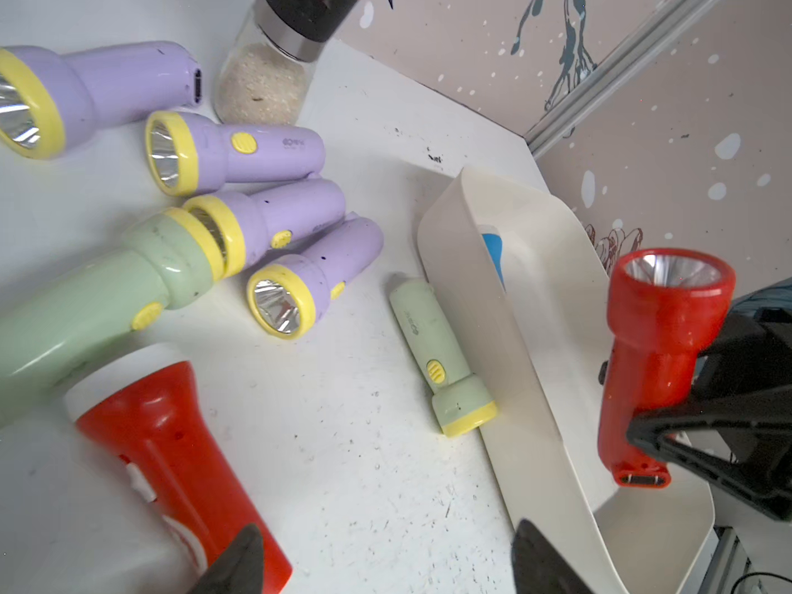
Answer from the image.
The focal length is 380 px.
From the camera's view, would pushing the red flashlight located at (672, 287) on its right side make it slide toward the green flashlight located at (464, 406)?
yes
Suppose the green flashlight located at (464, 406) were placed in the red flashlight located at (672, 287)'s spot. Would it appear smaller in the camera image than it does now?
no
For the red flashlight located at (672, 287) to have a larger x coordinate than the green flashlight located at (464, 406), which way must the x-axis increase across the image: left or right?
right
